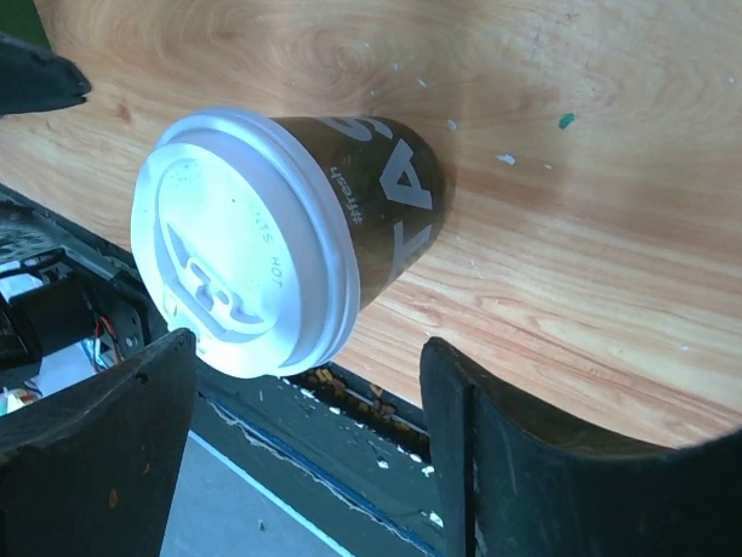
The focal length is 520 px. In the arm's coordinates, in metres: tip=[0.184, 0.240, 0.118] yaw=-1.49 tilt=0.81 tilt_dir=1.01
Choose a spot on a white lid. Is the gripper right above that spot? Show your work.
White lid: at (238, 226)
Spot straight below the gripper: (315, 335)
Gap right in the image: about -0.023 m
Gap up in the image: about 0.030 m
Image right, in the arm's axes = (cos(yaw), sin(yaw)) = (cos(-1.49), sin(-1.49)) = (0.081, -0.997)
Image up, in the arm's axes = (-sin(yaw), cos(yaw)) = (0.997, 0.081)
Move = gap right * image right + gap up * image up = -0.023 * (0.081, -0.997) + 0.030 * (0.997, 0.081) = (0.028, 0.025) m
Goal = tip + move = (0.184, 0.240) + (0.028, 0.025) = (0.212, 0.265) m
Length of the move = sqrt(0.028^2 + 0.025^2) = 0.038 m
Lined up (within 0.02 m)? 0.038 >= 0.02, so no
